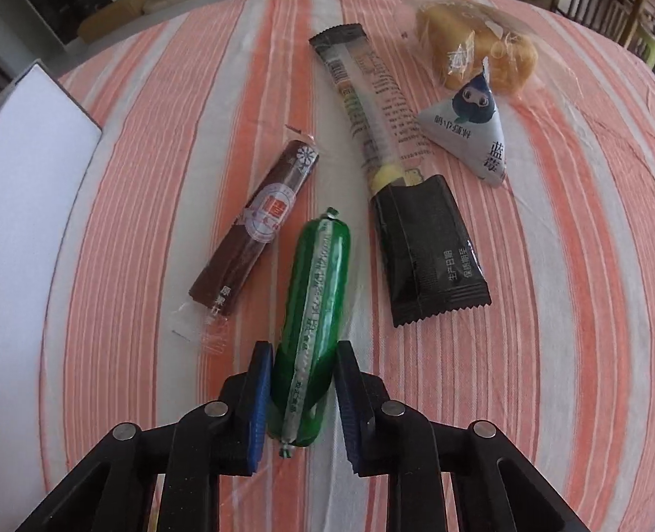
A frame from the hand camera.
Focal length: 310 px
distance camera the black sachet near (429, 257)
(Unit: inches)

It's roughly 4.7 inches from the lens.

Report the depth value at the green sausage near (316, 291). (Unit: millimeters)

Looks like 116 millimeters.

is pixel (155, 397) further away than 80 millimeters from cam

Yes

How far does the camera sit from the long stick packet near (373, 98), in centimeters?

It's about 15.2 centimeters away.

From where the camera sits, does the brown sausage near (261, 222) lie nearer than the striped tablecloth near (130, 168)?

Yes

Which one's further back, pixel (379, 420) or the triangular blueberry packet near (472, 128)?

The triangular blueberry packet near (472, 128) is the more distant one.

